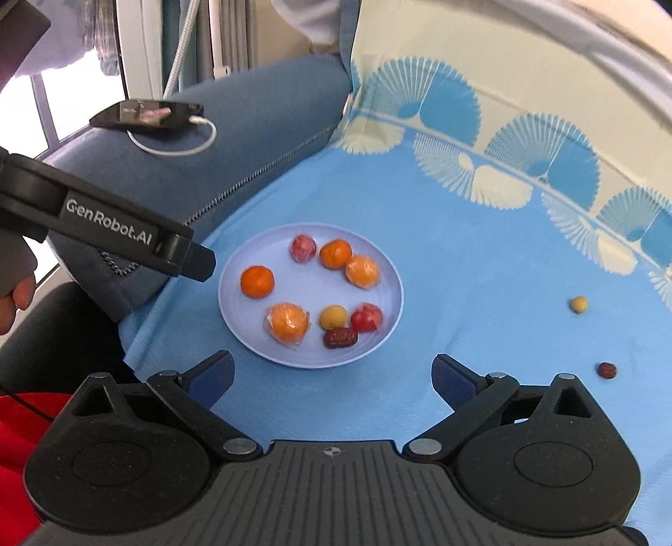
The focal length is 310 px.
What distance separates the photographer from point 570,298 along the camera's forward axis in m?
0.377

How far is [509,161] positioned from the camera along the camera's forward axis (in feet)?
1.808

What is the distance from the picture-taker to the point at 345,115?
2.010 ft

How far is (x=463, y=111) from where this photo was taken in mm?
539

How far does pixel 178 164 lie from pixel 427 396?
36.4 centimetres

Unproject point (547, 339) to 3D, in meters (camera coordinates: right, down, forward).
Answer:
(0.274, 0.074, 0.330)

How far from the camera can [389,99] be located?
58.5 centimetres

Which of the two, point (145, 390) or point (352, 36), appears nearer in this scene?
point (145, 390)

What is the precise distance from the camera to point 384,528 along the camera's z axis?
0.036 meters

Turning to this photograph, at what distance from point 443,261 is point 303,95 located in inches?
14.65

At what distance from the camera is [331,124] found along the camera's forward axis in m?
0.591

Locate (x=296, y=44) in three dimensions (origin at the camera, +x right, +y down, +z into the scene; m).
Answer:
(-0.119, -0.756, 0.787)

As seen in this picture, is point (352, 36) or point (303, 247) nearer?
point (303, 247)

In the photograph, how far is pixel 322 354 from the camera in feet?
0.987

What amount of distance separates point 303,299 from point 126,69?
3.462ft

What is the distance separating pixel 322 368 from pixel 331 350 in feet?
0.069

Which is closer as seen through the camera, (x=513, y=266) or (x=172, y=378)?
(x=172, y=378)

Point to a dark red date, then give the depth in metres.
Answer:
(340, 338), 0.300 metres
